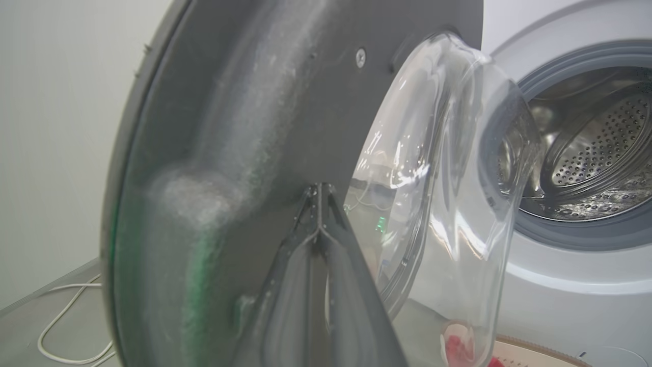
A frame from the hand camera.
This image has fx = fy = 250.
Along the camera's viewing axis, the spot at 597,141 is 0.391 meters out.
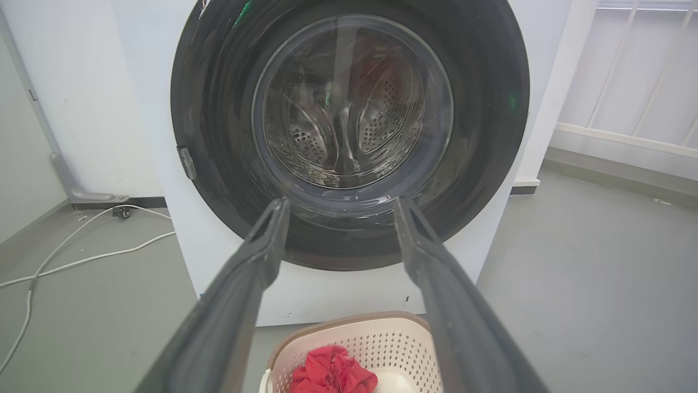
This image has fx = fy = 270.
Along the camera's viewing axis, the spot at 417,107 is 0.444 meters out.
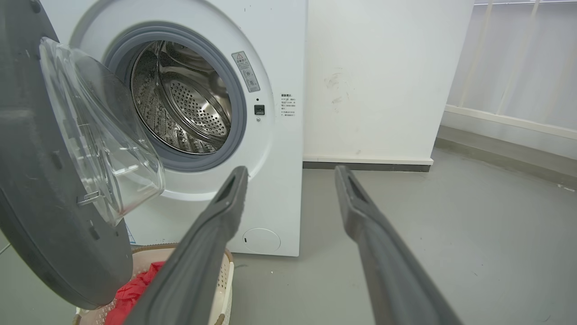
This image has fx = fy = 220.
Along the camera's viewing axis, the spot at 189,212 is 0.628 meters out.
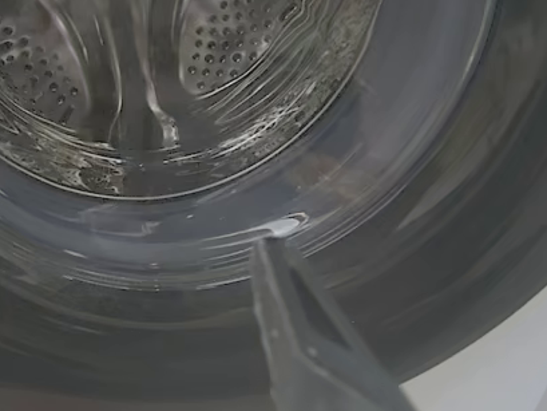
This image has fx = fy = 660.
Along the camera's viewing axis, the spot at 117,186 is 0.411 meters out.
